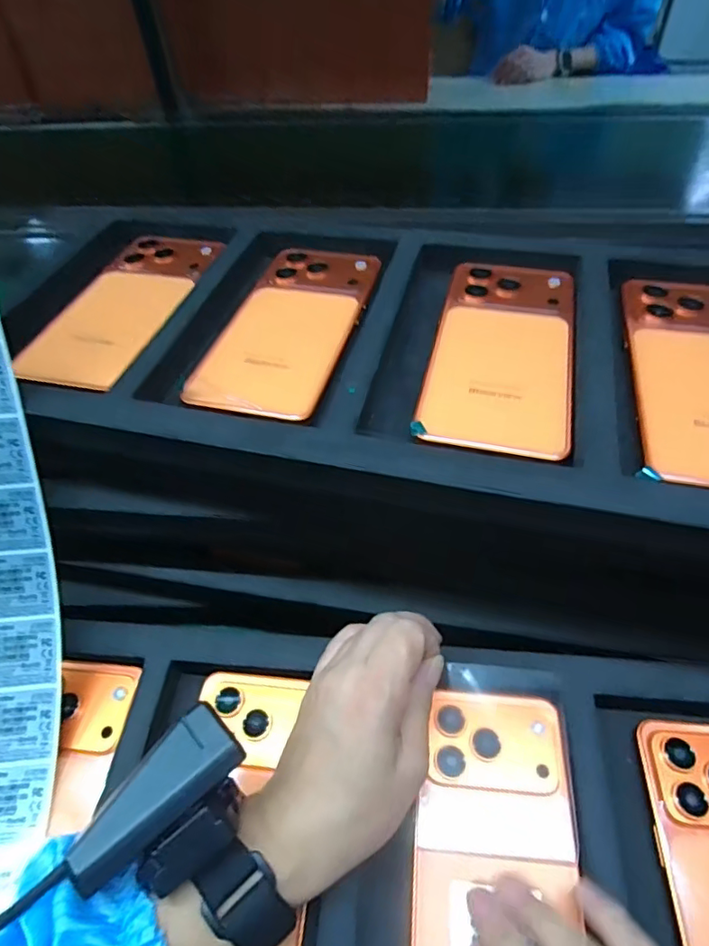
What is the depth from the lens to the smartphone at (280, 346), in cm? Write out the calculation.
Edges: (181, 401), (378, 259)
True size across the line of sight: about 14.6 cm
Size in pixels = sqrt((378 - 181)^2 + (401 - 259)^2) = 243 px
Focal length: about 540 px
Distance from the camera = focal length * true size / size in pixels = 540 * 14.6 / 243 = 32.4 cm
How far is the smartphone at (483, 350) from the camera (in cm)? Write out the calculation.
Edges: (492, 265), (492, 453)
True size across the line of sight: about 10.5 cm
Size in pixels = 453 - 265 = 188 px
Distance from the camera = focal length * true size / size in pixels = 540 * 10.5 / 188 = 30.2 cm
